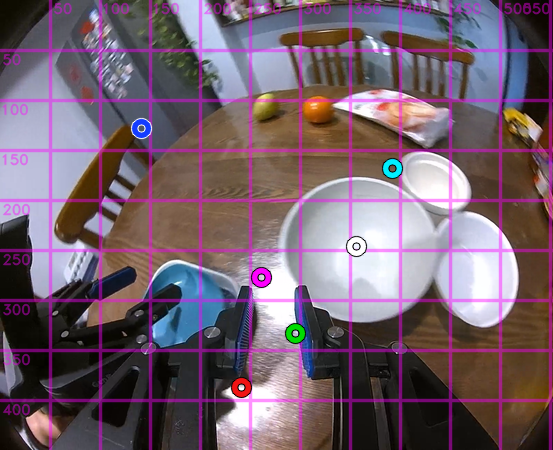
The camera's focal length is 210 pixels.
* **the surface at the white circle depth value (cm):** 22.2
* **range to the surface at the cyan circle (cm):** 27.2
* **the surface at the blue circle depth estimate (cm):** 107.3
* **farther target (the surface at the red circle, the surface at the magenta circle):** surface at the magenta circle
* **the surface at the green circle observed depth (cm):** 20.1
